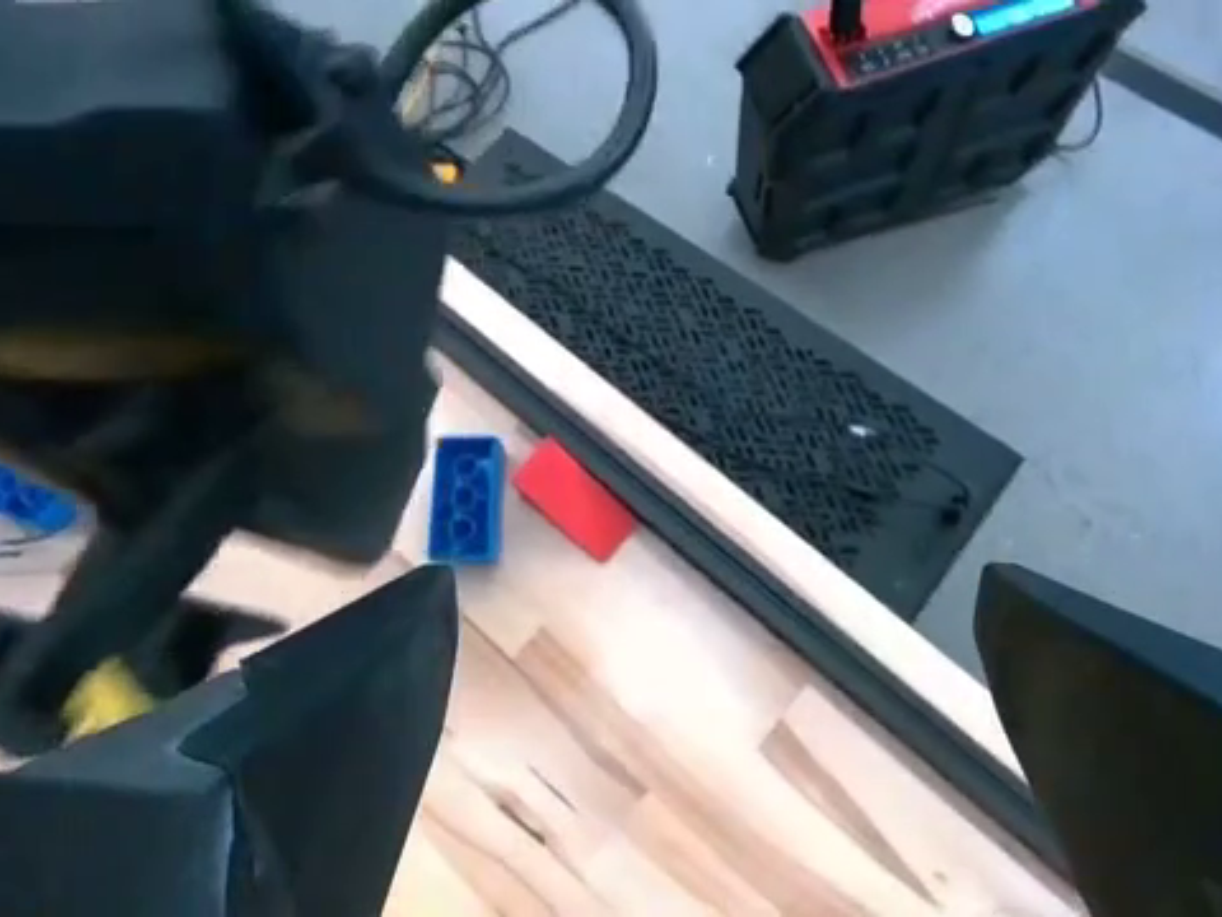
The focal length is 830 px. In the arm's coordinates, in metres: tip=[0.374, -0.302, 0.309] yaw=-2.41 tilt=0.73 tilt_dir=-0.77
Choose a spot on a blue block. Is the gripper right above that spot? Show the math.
Blue block: at (464, 497)
Going straight down, the gripper lands at: (701, 729)
Offset right in the image ~ -0.118 m
Offset up in the image ~ 0.111 m
Image right, in the arm's axes = (cos(yaw), sin(yaw)) = (cos(-2.41), sin(-2.41)) = (-0.744, -0.668)
Image up, in the arm's axes = (-sin(yaw), cos(yaw)) = (0.668, -0.744)
Move = offset right * image right + offset up * image up = -0.118 * (-0.744, -0.668) + 0.111 * (0.668, -0.744) = (0.162, -0.004) m
New position = tip + move = (0.374, -0.302) + (0.162, -0.004) = (0.536, -0.306) m
Length of the move = sqrt(0.162**2 + (-0.004)**2) = 0.162 m
Lined up (within 0.02 m)? 0.162 >= 0.02, so no
